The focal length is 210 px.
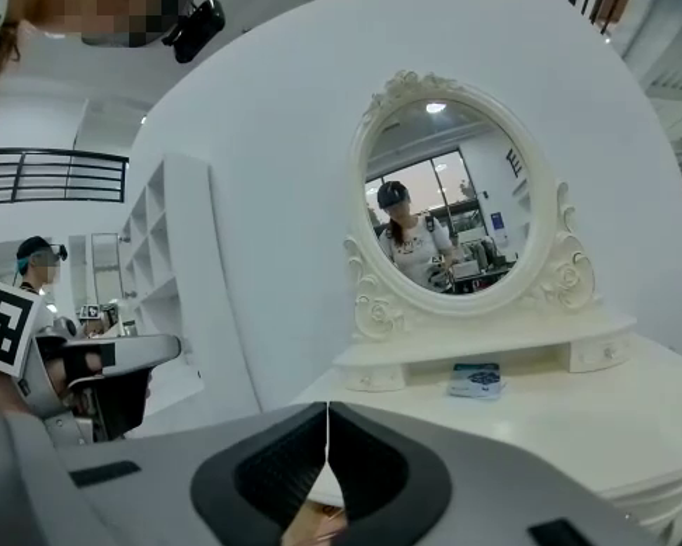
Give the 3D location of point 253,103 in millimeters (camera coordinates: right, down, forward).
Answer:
(-395, -813, 827)

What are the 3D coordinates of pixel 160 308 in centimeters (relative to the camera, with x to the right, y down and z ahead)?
(-118.9, 20.7, 111.8)

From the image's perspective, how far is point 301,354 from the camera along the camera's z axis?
2.530 feet

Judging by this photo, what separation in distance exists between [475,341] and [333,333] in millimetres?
436

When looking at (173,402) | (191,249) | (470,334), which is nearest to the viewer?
(470,334)

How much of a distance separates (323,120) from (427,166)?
401 millimetres

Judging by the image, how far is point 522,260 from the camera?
44.3 cm

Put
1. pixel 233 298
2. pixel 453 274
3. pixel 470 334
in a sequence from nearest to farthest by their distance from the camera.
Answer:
pixel 470 334 → pixel 453 274 → pixel 233 298

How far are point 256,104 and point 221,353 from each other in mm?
1158

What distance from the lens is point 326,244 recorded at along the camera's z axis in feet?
2.294

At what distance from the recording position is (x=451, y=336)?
1.638ft

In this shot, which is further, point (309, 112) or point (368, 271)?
point (309, 112)

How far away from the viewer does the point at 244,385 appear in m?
0.887

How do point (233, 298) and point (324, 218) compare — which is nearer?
point (324, 218)

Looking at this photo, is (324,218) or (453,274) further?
(324,218)

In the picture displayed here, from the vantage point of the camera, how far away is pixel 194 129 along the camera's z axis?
107.2 centimetres

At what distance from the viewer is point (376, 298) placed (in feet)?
1.937

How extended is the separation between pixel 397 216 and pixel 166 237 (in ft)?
3.709

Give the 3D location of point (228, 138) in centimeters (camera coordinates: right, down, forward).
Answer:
(-55.4, -69.7, 91.2)

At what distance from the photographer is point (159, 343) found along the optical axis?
0.479ft

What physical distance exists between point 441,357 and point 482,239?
321 mm

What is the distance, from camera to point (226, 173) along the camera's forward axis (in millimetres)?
918

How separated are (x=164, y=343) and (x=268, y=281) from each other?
0.684 metres
